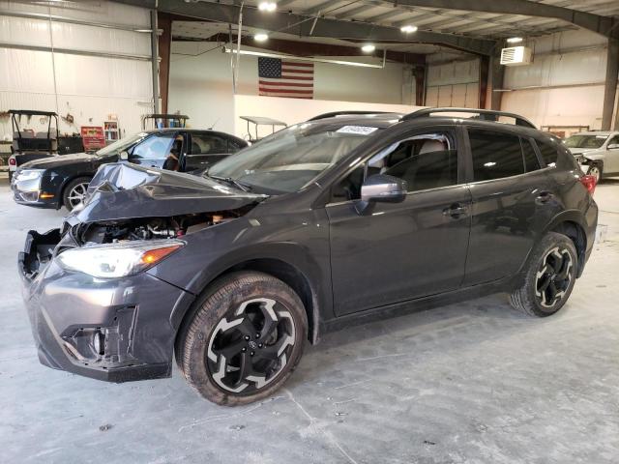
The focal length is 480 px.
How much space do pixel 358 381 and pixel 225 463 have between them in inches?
37.3

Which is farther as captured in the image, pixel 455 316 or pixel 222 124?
pixel 222 124

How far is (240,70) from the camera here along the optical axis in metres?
20.0

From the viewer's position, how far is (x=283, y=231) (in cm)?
239

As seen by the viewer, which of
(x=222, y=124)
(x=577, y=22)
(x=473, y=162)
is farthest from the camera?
(x=222, y=124)

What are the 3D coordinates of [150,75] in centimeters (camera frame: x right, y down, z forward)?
(-472, -463, 1438)

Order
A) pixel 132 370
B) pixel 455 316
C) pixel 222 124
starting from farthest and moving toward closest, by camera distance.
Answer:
pixel 222 124 > pixel 455 316 > pixel 132 370

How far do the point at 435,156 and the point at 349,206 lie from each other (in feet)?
2.54

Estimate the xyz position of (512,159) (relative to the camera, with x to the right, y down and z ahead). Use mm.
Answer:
(1397, -503, 3342)

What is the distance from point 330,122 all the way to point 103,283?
6.22 ft

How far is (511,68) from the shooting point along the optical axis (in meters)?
20.3

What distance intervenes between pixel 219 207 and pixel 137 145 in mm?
5983

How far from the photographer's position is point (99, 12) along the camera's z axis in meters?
13.4

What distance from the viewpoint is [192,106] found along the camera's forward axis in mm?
19453

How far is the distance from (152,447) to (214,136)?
21.4ft

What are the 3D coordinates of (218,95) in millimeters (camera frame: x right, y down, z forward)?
(-3774, -5651, 20016)

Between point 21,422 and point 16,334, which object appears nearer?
point 21,422

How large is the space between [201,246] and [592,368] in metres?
2.44

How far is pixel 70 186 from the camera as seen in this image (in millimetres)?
7227

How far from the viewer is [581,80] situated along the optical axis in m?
17.6

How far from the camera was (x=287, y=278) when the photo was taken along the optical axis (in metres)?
2.54

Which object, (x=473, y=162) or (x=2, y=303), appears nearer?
(x=473, y=162)

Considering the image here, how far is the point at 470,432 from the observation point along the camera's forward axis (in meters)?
2.28
